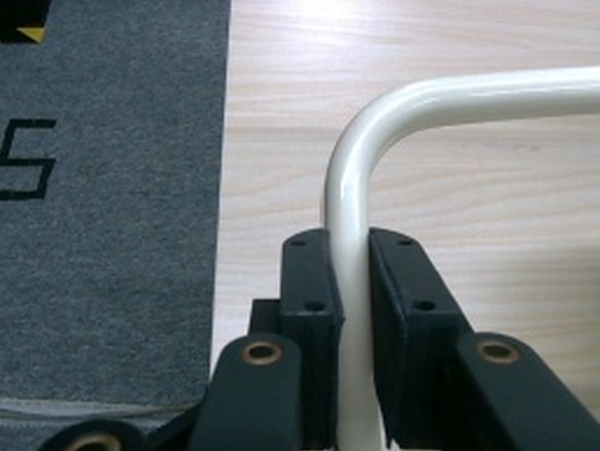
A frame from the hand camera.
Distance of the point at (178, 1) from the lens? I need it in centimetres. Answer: I'd estimate 128.2 cm.
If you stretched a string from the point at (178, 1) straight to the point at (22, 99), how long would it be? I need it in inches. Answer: Best guess: 17.7 in.
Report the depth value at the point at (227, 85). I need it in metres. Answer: Somewhere near 0.344 m.
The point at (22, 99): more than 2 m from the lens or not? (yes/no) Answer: no
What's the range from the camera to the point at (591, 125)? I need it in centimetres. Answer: The depth is 34.2 cm.
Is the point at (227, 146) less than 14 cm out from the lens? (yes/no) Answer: no
